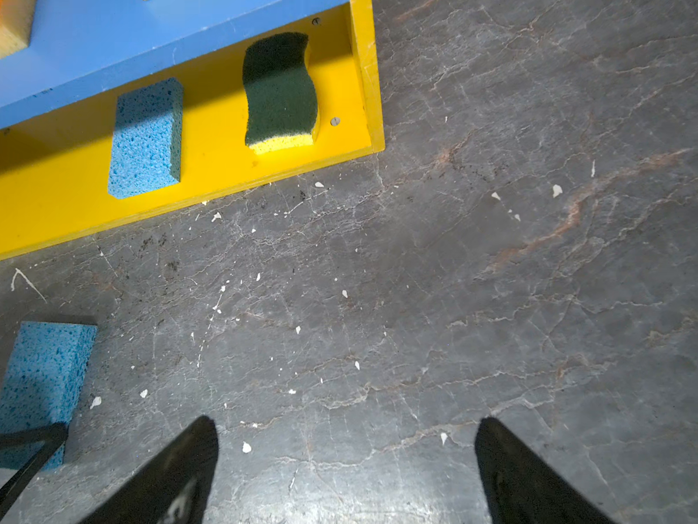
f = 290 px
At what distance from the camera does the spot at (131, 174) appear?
approx. 303mm

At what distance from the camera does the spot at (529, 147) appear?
approx. 259mm

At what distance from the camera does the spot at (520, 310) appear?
approx. 228mm

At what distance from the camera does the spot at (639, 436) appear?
approx. 196mm

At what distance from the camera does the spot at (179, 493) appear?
approx. 74mm

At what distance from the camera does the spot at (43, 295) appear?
approx. 319mm

